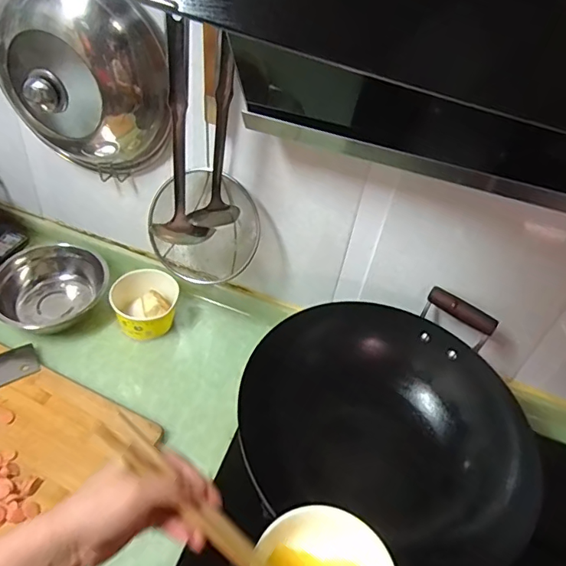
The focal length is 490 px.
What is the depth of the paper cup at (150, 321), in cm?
85.4
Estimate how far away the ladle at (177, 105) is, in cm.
60.3
